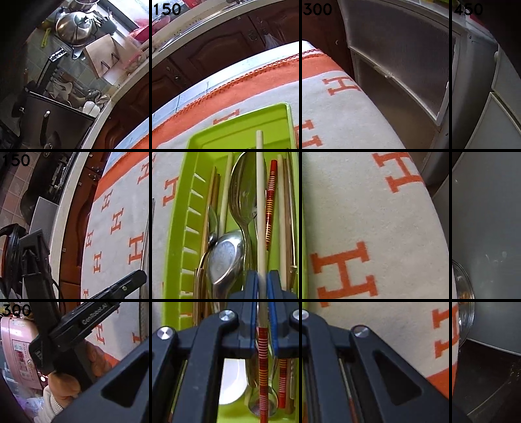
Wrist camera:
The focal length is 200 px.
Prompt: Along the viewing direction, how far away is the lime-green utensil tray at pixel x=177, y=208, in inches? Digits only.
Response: 6.9

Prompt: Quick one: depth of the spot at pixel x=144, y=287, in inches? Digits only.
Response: 8.9

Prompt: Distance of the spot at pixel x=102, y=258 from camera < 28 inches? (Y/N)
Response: Y

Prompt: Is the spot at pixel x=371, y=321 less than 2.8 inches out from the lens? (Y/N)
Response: N

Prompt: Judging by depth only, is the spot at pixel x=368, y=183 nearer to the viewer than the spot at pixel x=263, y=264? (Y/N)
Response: N

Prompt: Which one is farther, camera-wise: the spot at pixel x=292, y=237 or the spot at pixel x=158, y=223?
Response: spot at pixel x=158, y=223

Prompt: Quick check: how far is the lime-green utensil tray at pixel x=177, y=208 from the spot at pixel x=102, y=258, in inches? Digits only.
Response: 11.3

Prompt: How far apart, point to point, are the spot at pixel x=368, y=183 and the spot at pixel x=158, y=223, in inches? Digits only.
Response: 10.1

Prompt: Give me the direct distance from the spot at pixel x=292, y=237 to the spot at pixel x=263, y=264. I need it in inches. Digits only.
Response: 1.9

